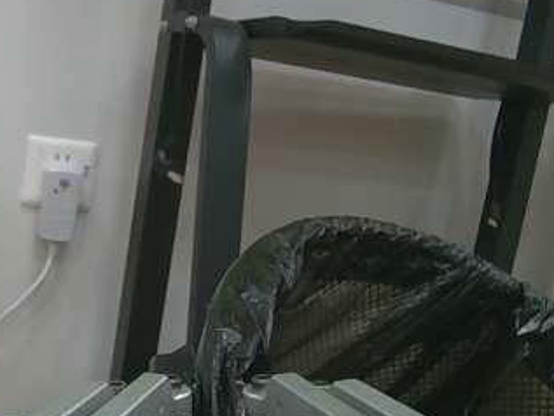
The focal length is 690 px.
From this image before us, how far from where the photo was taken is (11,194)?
0.795m

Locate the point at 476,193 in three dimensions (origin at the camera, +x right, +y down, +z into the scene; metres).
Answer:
(0.306, -0.023, 1.131)

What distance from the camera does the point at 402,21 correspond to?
1.005 meters

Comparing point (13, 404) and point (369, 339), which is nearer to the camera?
point (369, 339)

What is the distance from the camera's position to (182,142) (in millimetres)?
723

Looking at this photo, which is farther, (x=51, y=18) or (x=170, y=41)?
(x=51, y=18)

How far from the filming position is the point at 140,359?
765 millimetres

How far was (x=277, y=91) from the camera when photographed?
933 mm

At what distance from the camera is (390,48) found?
25.20 inches

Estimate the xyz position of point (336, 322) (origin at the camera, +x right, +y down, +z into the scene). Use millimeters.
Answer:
(22, 44, 268)

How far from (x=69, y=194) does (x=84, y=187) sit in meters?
0.038

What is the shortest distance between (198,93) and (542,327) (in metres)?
0.514

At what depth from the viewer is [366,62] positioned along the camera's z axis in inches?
28.03

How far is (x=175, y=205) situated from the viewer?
2.415 feet

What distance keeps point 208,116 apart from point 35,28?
300 mm

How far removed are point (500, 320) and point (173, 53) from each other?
501 mm

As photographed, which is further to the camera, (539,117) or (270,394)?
(539,117)

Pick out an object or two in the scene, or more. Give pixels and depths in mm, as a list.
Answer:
- bin [451,376]: 294 mm
